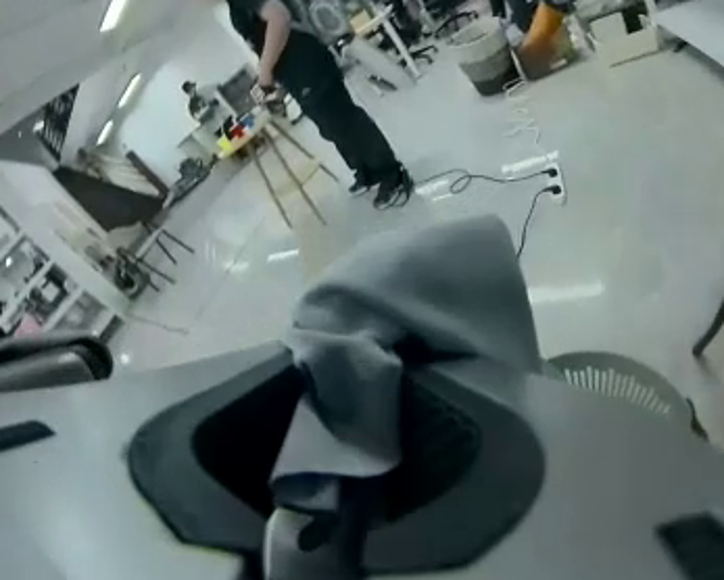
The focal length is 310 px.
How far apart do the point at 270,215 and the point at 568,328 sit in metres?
2.359

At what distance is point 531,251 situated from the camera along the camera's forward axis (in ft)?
3.322

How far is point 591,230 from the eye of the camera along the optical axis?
90.2 cm

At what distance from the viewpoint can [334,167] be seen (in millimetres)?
2430

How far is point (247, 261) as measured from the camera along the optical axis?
7.383ft

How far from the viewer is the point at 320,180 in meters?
2.462

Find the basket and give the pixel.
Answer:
(616, 391)

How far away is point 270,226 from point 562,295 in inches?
83.64

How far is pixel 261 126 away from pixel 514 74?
5.503 ft

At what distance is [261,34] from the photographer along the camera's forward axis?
966 mm

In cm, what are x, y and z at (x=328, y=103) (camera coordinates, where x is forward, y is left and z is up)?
(127.6, 15.3, 86.1)

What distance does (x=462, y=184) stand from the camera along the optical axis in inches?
55.71

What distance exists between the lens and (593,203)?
93.8 cm

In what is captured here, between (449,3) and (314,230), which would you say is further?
(449,3)

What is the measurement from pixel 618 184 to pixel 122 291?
4378mm

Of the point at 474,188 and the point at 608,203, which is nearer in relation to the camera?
the point at 608,203

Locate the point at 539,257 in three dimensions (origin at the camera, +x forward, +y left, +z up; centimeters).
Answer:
(98.3, -58.7, 8.1)

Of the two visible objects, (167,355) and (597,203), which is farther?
(167,355)

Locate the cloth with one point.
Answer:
(422, 291)
